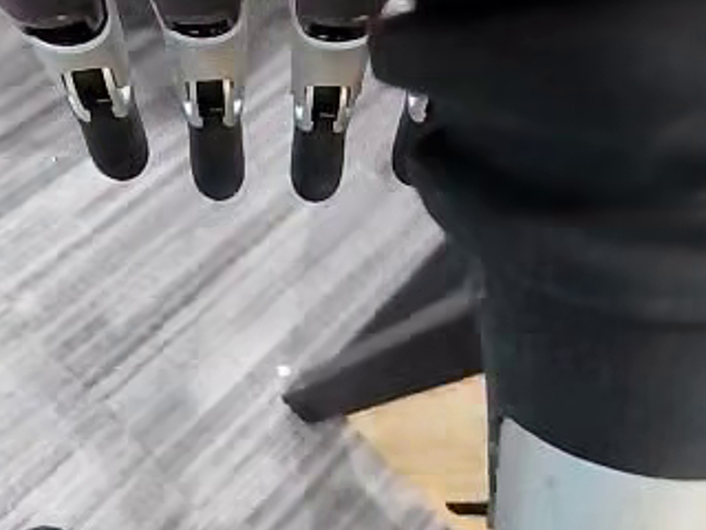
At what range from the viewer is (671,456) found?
7.7 cm

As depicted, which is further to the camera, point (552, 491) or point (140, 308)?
point (140, 308)

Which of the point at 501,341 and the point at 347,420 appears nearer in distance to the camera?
the point at 501,341

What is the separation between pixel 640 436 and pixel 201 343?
22.41 inches

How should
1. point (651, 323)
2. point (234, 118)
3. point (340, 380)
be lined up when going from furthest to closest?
point (340, 380) → point (234, 118) → point (651, 323)

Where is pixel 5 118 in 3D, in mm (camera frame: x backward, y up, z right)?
(-625, 138, -329)

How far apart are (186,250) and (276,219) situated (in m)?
0.102

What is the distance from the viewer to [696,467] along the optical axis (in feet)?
0.255

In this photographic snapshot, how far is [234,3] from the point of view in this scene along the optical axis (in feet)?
0.436

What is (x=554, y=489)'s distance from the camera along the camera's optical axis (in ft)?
0.280

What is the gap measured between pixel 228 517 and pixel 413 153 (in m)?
0.556

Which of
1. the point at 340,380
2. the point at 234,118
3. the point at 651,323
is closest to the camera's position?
the point at 651,323

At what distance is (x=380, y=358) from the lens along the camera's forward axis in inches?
17.97

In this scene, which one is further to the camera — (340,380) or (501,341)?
(340,380)

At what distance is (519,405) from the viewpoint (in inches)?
3.29

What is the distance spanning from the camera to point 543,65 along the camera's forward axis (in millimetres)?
57

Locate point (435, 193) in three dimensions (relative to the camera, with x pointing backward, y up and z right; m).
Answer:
(-0.074, 0.007, 0.009)

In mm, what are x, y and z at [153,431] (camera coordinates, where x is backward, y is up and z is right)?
(-569, -149, -179)

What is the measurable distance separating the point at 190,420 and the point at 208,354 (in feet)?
0.214

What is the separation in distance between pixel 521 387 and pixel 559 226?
0.083 feet

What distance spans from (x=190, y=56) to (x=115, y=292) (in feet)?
1.616

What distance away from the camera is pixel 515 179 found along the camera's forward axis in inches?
2.64

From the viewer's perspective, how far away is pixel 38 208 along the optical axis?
60.4 cm
